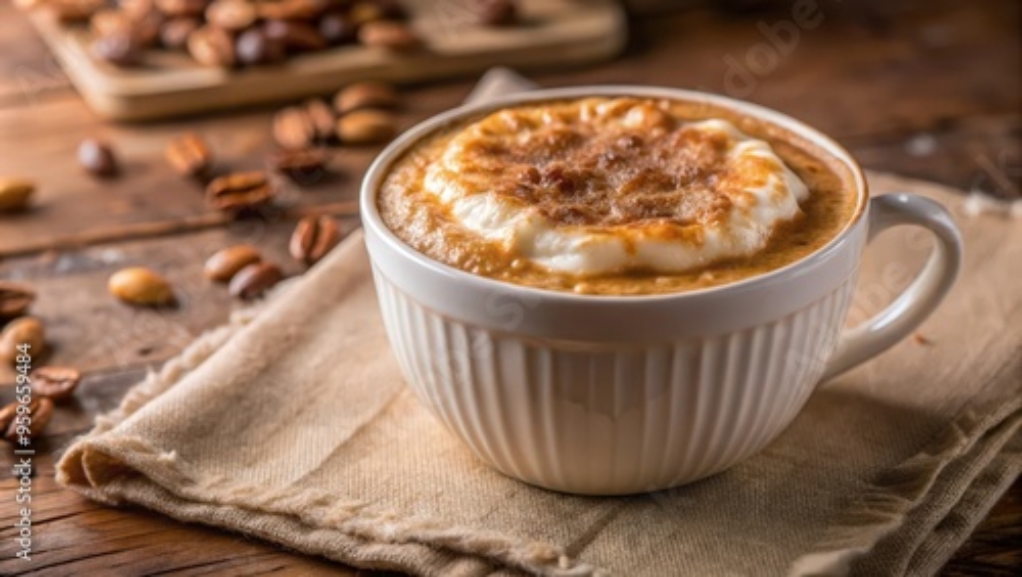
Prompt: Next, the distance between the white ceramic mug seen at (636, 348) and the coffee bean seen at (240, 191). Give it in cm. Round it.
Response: About 20 centimetres, straight-line.

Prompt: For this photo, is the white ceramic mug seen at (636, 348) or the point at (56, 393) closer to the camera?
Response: The white ceramic mug seen at (636, 348) is in front.

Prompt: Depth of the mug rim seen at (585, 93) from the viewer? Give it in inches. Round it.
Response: Estimated at 19 inches.

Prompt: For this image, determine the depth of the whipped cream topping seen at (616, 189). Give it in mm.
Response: 444 millimetres or so.

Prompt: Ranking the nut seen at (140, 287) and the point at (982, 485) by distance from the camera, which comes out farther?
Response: That would be the nut seen at (140, 287).

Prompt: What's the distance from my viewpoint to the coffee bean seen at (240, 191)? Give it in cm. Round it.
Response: Maybe 59 centimetres.

